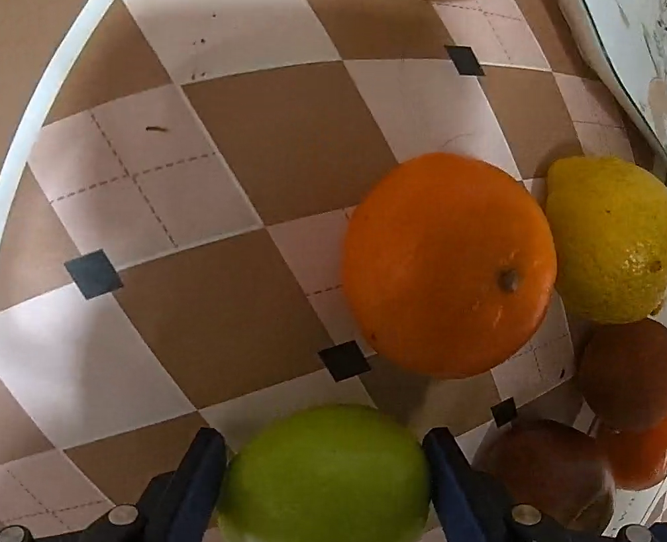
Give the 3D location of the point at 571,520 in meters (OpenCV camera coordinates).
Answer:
(0.081, 0.078, 0.098)

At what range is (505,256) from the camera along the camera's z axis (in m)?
0.081

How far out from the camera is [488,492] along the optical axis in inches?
2.96

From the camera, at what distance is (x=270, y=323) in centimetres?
10.3

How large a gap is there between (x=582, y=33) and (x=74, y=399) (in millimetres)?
224

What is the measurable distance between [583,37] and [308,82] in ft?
0.413

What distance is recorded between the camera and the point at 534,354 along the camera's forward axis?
0.444ft

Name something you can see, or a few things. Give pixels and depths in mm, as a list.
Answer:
- green apple (324, 493): 84 mm

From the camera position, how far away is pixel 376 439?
0.310 ft

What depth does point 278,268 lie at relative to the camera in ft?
0.336

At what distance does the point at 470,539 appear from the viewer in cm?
6.5

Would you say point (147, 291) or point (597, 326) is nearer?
point (147, 291)

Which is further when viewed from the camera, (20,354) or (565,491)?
(565,491)

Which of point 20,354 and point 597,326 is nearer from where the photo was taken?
point 20,354

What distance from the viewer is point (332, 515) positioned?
83 millimetres

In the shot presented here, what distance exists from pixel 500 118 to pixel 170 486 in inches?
5.56

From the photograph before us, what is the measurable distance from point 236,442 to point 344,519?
0.125 feet

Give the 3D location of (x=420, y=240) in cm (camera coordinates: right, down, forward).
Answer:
(1.8, -0.7, 8.4)
